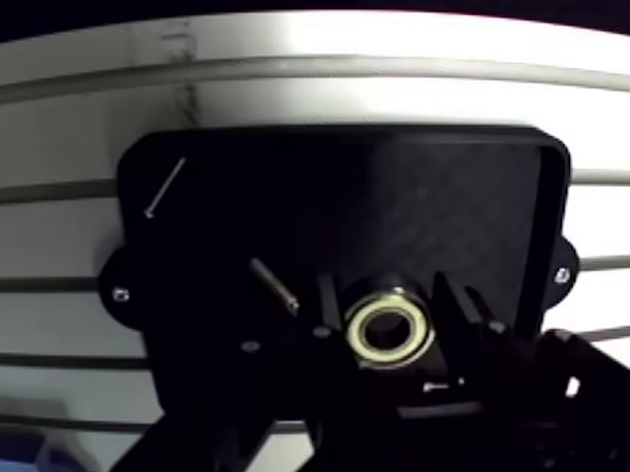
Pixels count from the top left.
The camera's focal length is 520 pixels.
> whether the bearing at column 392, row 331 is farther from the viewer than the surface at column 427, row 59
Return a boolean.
false
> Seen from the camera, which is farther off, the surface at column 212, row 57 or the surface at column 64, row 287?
The surface at column 64, row 287.
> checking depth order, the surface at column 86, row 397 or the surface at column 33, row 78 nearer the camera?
The surface at column 33, row 78, I think.
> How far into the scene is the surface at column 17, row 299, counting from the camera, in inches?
About 9.7 inches.
